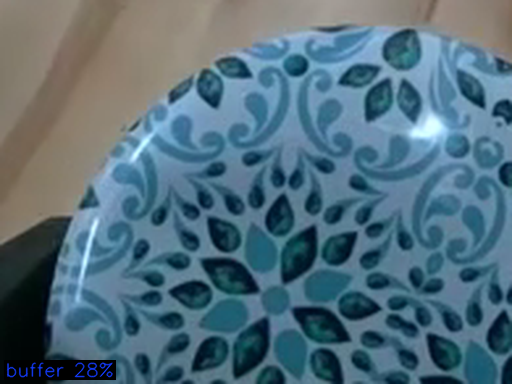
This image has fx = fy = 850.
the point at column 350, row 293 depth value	8.0 cm
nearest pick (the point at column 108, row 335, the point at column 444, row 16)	The point at column 108, row 335
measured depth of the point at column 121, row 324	7.9 cm
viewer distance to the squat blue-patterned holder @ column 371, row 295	8.0 cm
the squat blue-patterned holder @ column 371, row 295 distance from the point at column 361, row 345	0.5 cm
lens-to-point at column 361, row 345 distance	8.0 cm
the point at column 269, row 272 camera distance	8.0 cm
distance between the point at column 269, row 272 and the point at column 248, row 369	0.9 cm
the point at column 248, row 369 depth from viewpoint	7.9 cm
